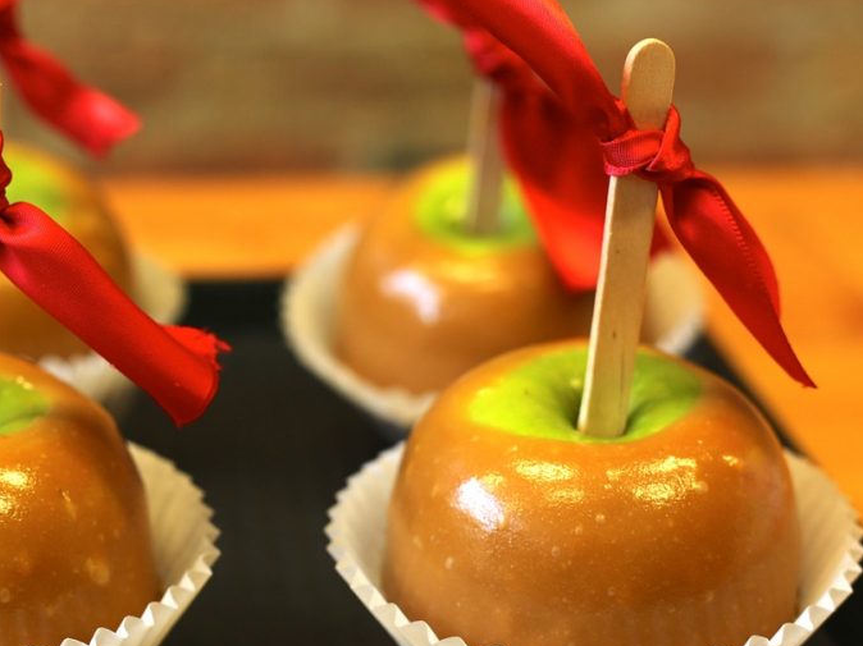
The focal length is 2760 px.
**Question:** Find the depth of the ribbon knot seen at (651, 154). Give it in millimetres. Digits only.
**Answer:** 497

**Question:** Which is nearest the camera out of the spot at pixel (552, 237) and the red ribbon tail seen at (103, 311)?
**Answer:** red ribbon tail seen at (103, 311)

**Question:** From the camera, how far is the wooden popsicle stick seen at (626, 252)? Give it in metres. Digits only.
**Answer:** 0.506

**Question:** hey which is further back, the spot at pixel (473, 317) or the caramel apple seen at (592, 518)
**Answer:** spot at pixel (473, 317)

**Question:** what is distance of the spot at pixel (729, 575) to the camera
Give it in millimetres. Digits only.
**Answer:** 506

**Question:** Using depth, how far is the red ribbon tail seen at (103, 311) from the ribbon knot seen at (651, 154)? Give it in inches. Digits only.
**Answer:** 4.1

